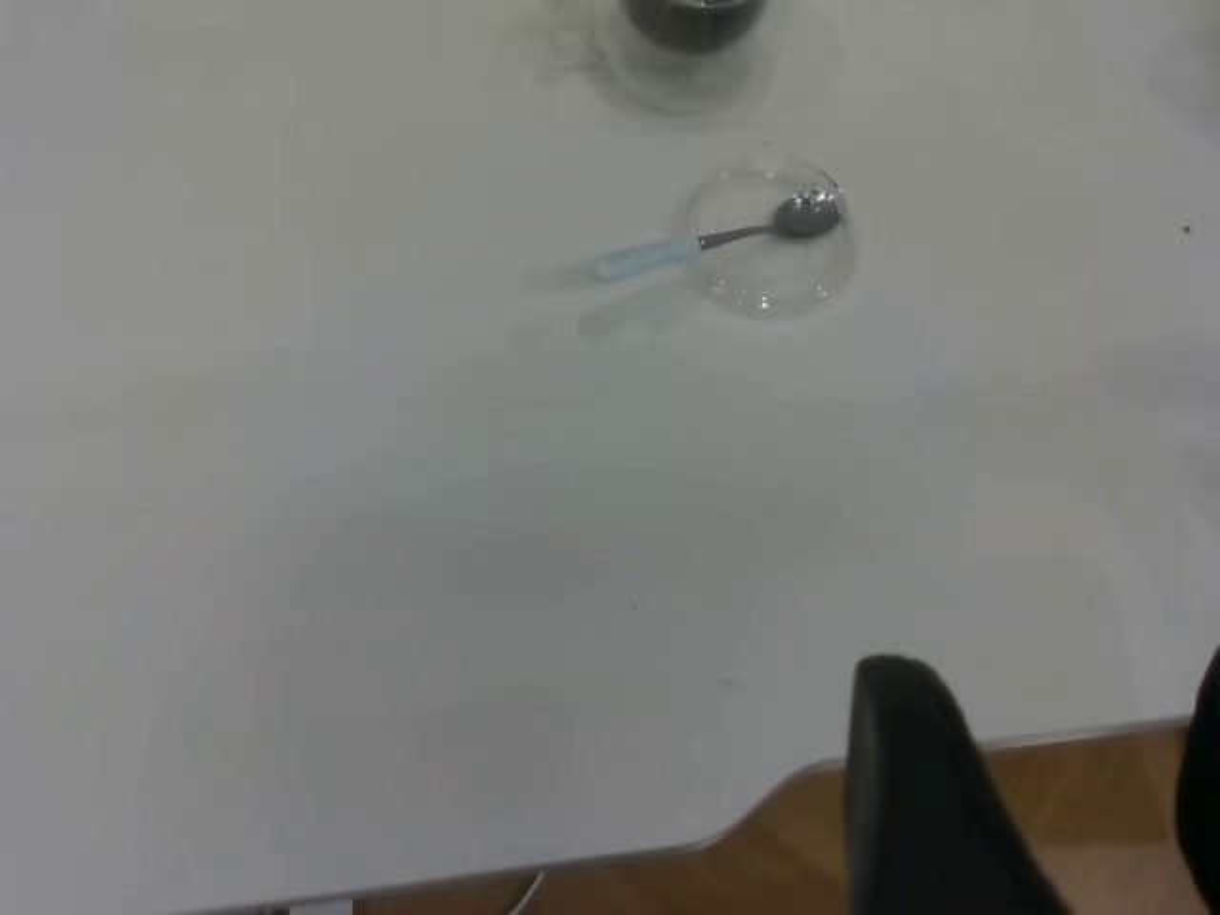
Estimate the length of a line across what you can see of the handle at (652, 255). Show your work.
Real span: about 5.3 cm
Endpoints: (594, 272), (698, 243)
Span in the image = sqrt((698 - 594)^2 + (272 - 243)^2) = 108 px
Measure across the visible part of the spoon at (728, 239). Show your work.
Real span: about 12.3 cm
Endpoints: (604, 279), (837, 206)
Span in the image = sqrt((837 - 604)^2 + (279 - 206)^2) = 244 px
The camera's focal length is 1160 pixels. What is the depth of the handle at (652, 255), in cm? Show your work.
Distance from the camera = focal length * real span / span in the image = 1160 * 5.3 / 108 = 56.9 cm
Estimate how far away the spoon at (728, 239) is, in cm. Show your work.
Distance from the camera = focal length * real span / span in the image = 1160 * 12.3 / 244 = 58.5 cm
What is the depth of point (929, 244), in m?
0.574
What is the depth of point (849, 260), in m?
0.567
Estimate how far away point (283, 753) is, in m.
0.450
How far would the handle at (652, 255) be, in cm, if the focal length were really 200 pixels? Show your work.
Distance from the camera = focal length * real span / span in the image = 200 * 5.3 / 108 = 9.8 cm
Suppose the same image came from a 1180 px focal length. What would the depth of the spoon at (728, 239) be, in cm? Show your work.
Distance from the camera = focal length * real span / span in the image = 1180 * 12.3 / 244 = 59.5 cm
